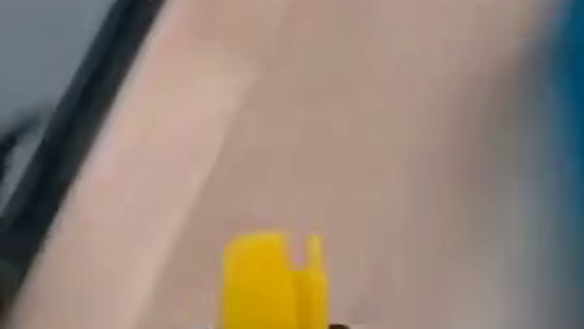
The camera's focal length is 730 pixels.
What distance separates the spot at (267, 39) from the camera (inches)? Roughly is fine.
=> Roughly 11 in
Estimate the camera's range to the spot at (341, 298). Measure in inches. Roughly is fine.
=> Roughly 10 in
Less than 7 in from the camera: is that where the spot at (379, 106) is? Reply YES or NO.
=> NO
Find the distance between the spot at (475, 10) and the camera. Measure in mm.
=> Roughly 285 mm
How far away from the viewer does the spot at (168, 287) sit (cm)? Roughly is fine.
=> Roughly 24 cm
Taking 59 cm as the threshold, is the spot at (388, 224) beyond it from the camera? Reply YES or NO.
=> NO
